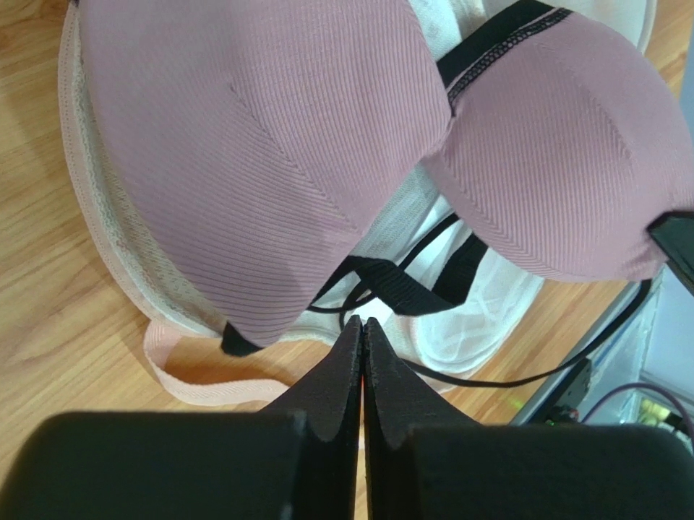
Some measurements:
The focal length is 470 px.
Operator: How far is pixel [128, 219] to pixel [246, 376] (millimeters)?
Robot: My estimate is 100 mm.
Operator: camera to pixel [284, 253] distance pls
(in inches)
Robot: Pixel [284, 253] sits about 6 in away.
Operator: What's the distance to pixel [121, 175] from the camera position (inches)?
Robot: I'd estimate 5 in.
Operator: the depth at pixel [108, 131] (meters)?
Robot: That's 0.12 m.
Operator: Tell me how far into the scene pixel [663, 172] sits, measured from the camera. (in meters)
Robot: About 0.21 m.
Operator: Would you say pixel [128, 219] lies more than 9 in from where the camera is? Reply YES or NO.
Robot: NO
